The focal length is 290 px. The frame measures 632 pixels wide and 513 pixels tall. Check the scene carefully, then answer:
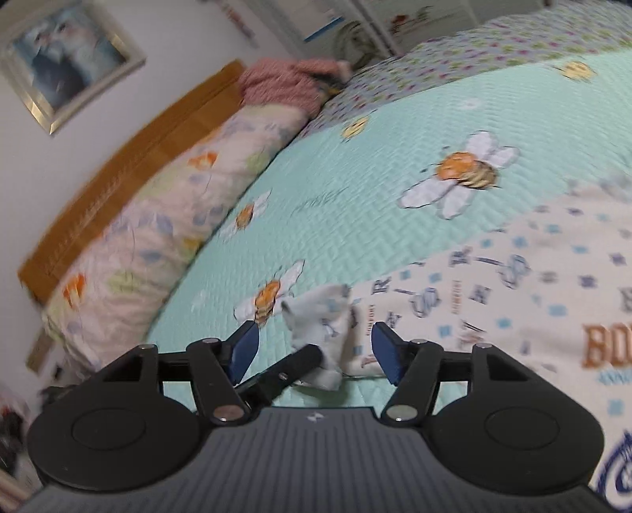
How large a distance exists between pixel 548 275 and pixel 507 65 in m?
0.618

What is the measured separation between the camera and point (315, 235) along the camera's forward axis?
0.479 m

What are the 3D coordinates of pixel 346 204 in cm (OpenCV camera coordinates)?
(4.8, -8.8, 48.1)

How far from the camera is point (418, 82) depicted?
72.0cm

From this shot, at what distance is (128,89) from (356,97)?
1293mm

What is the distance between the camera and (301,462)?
44 millimetres

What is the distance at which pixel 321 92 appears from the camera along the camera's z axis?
1203mm

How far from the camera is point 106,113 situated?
1148 millimetres

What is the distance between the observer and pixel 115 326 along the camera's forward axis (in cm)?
60.4

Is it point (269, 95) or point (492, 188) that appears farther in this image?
point (269, 95)

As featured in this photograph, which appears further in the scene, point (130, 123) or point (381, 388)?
point (130, 123)

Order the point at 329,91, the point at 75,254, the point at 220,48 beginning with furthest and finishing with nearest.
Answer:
the point at 220,48 > the point at 329,91 > the point at 75,254

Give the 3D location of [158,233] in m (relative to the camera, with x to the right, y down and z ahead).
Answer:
(-0.438, -0.068, 0.727)

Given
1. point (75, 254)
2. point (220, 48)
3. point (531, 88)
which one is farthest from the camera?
point (220, 48)

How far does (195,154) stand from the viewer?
916mm

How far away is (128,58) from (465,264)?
197.3 centimetres

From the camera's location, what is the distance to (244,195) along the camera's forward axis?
36.46 inches

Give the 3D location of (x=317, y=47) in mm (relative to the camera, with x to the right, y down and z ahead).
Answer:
(-1, -1764, 2012)

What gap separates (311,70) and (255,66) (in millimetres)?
283

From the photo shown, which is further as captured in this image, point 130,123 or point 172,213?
point 130,123

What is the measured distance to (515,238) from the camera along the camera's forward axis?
23.1cm

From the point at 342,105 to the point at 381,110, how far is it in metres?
0.357

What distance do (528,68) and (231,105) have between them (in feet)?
5.080
